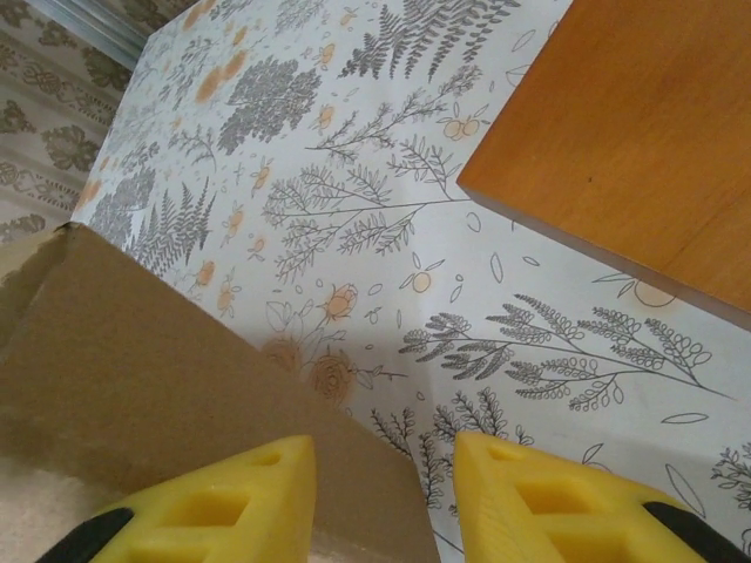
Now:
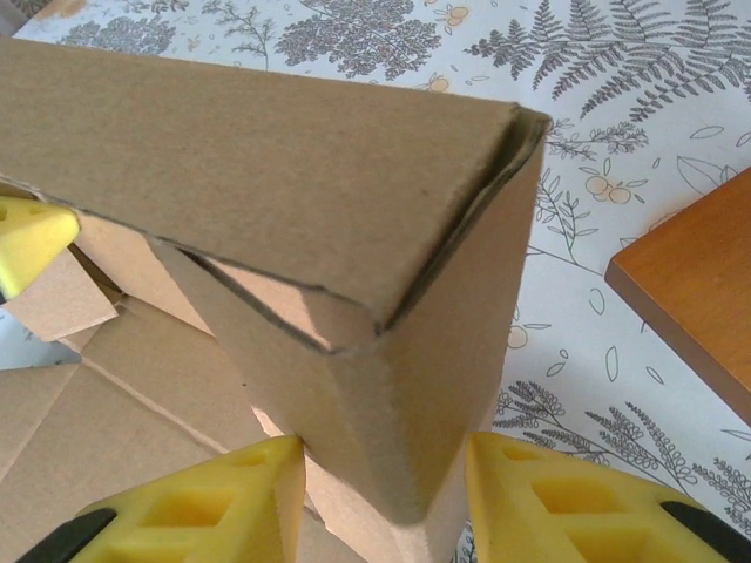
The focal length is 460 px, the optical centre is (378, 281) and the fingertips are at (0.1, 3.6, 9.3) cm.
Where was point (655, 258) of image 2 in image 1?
[485, 165]
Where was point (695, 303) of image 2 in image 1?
[522, 185]
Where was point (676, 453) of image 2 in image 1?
[562, 318]
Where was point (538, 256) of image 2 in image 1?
[422, 208]
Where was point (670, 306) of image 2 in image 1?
[506, 198]
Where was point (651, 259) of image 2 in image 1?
[483, 168]
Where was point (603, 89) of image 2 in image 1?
[440, 50]
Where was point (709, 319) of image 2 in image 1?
[534, 193]
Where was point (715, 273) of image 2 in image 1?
[531, 153]
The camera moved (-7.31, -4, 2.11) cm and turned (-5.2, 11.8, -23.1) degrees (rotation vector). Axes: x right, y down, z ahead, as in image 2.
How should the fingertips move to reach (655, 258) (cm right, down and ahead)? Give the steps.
In image 1: (485, 165)
Lens distortion: small
Corrected for the turn = (485, 165) rotated by (5.2, -11.8, 23.1) degrees = (436, 158)
Shift in x = 436 − 655 = -219 px
Pixels from centre = 436 − 378 = 58 px
Depth = (focal length × move right − pixels from centre × move ahead) / shift = (460 × (-7.31) − 58 × 2.11) / (-219) = (-3362.6 − 122.38) / (-219) = -3484.98 / (-219) = 15.9 cm
Right of the camera = (x − centre x) × depth / focal length = (655 − 378) × 15.9 / 460 = 9.6 cm
Down from the camera = (y − centre y) × depth / focal length = (258 − 281) × 15.9 / 460 = -0.8 cm
From the fingertips = (right, down, depth) − fingertips = (9.6, -0.8, 15.9) − (0.1, 3.6, 9.3) = (9.5, -4.4, 6.6) cm
Between the fingers? no
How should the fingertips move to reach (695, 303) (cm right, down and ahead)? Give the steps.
In image 1: (522, 185)
Lens distortion: small
Corrected for the turn = (522, 185) rotated by (5.2, -11.8, 23.1) degrees = (460, 192)
Shift in x = 460 − 695 = -235 px
Pixels from centre = 460 − 378 = 82 px
Depth = (focal length × move right − pixels from centre × move ahead) / shift = (460 × (-7.31) − 82 × 2.11) / (-235) = (-3362.6 − 173.02) / (-235) = -3535.62 / (-235) = 15.0 cm
Right of the camera ≈ 10.5 cm
Down from the camera ≈ 0.7 cm
From the fingertips = (right, down, depth) − fingertips = (10.5, 0.7, 15.0) − (0.1, 3.6, 9.3) = (10.4, -2.9, 5.7) cm
Between the fingers? no
